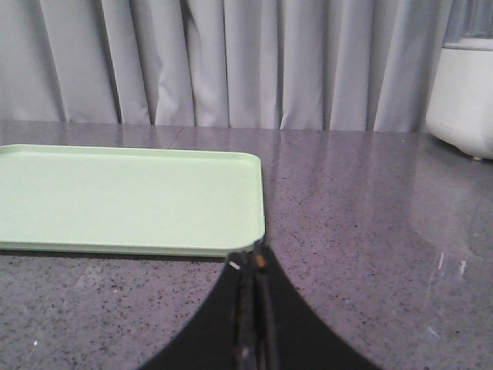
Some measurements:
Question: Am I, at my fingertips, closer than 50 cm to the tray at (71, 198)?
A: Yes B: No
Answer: A

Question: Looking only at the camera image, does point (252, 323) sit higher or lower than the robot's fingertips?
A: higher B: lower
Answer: B

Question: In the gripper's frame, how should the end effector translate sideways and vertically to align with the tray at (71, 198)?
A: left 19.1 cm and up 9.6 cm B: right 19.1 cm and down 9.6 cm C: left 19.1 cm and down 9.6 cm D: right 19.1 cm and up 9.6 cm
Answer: C

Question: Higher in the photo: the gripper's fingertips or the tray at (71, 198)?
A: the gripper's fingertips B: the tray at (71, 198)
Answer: B

